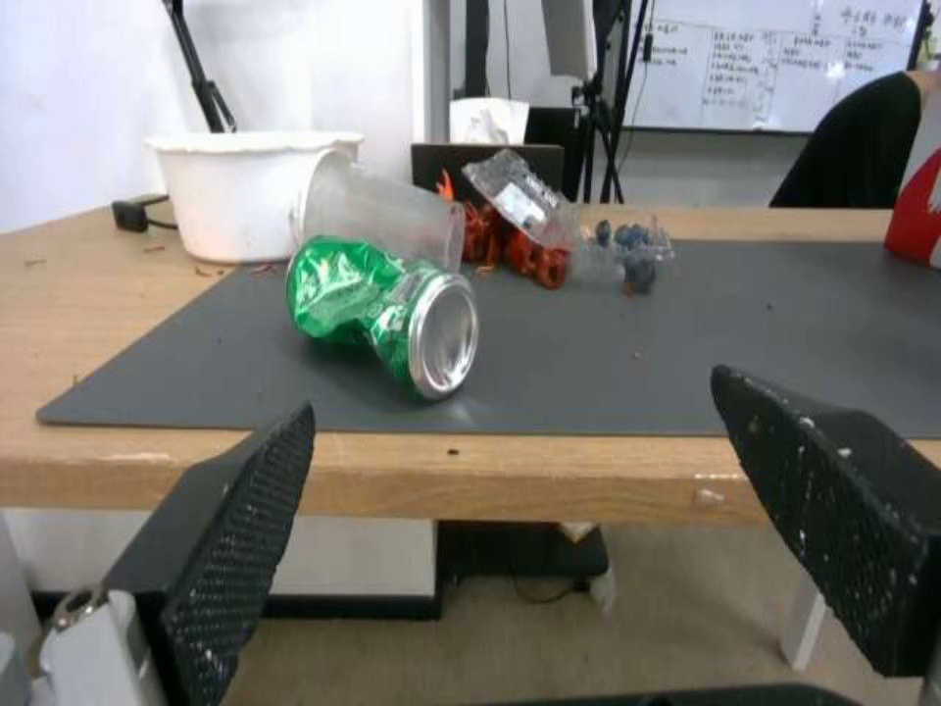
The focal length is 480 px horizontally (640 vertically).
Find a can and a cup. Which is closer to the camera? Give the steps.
Can: pixel (387, 313), depth ≈ 26.5 cm
Cup: pixel (378, 210), depth ≈ 42.5 cm
Compare the depths: 26.5 < 42.5
Closer to the camera: can
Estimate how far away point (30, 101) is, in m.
0.78
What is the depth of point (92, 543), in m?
1.09
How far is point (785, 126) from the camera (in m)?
2.45
